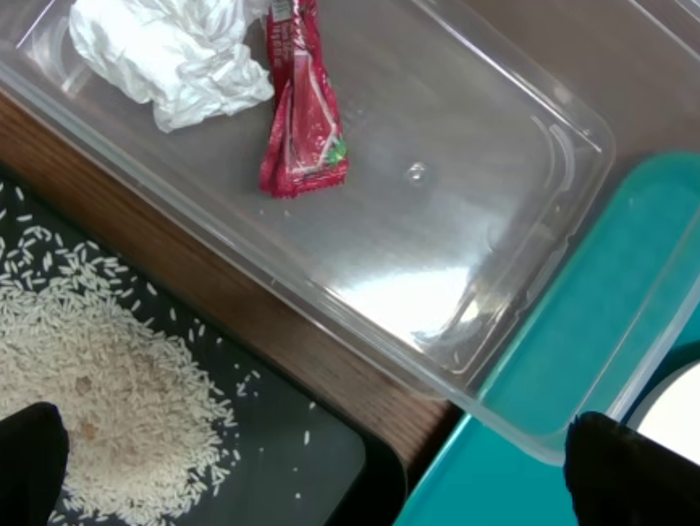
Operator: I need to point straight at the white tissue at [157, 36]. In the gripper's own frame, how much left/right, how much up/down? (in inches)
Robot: left: 2.7in, then up: 2.2in
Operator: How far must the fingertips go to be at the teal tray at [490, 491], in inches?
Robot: 9.4in
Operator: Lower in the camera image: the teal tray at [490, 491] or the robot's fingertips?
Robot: the teal tray at [490, 491]
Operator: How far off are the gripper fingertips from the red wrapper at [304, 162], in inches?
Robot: 6.7in
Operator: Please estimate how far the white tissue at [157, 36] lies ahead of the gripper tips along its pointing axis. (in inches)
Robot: 6.5in
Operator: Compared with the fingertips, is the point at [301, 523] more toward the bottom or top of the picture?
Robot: bottom
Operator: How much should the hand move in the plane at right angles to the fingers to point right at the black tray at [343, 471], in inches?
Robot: right: 0.5in, then down: 6.2in
